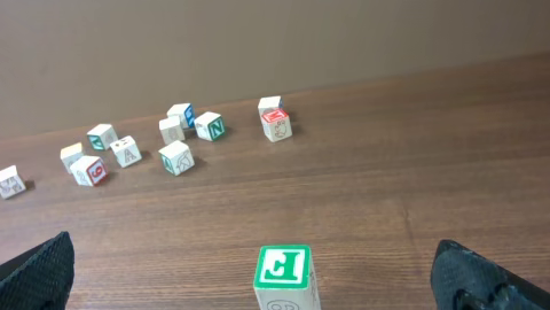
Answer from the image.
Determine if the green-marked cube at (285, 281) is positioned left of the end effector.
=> nope
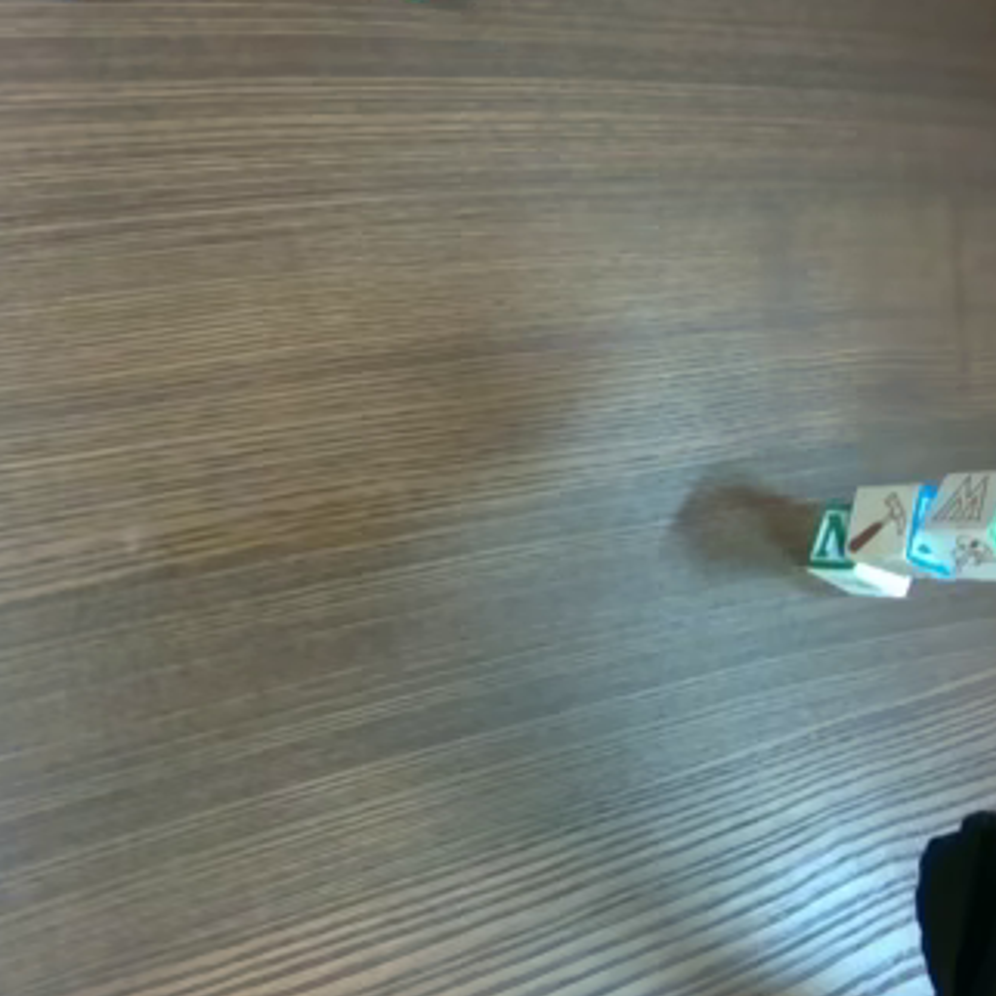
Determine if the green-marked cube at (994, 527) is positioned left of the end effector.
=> nope
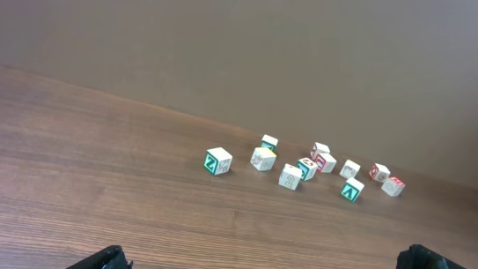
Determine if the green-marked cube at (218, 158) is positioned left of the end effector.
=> yep
